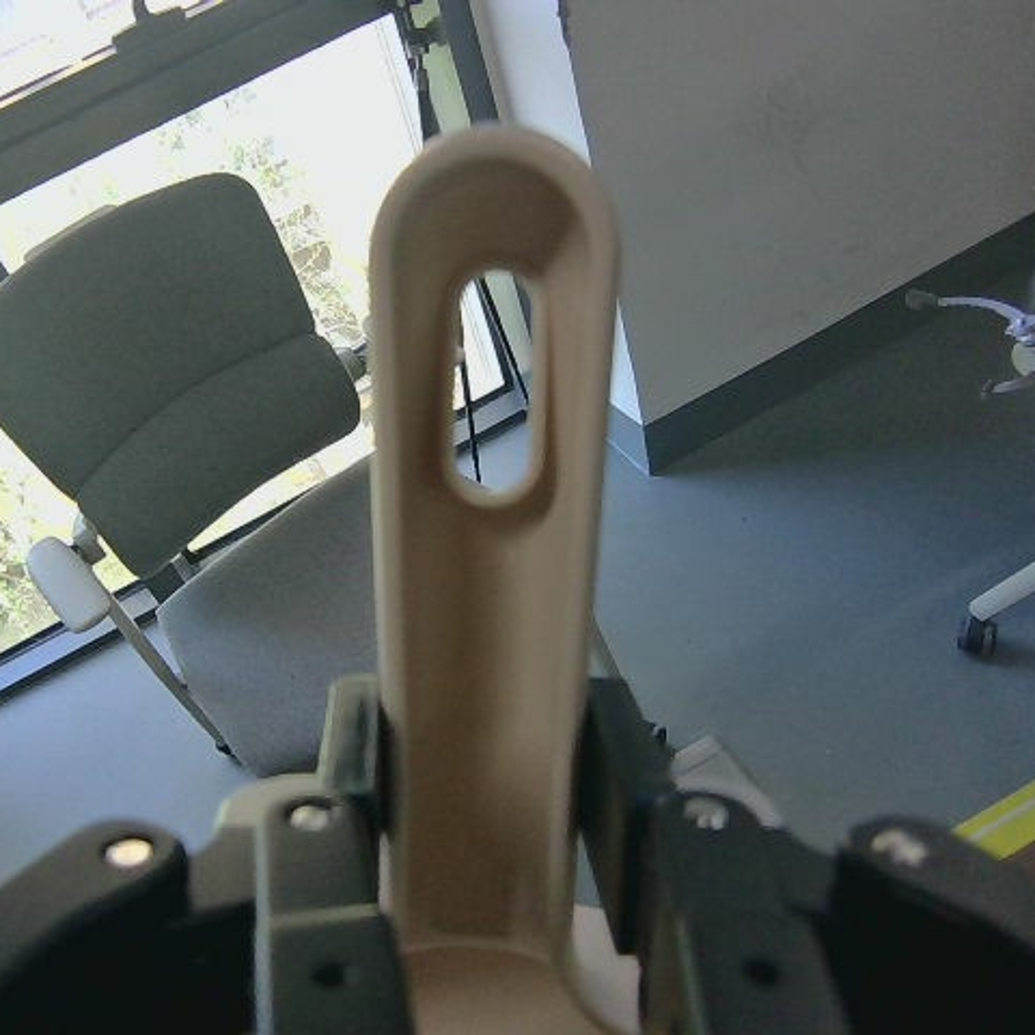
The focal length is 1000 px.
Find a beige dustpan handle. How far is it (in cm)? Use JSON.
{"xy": [484, 576], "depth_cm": 13.8}
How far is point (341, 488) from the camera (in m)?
1.452
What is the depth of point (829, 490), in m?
1.763
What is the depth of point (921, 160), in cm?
171.6
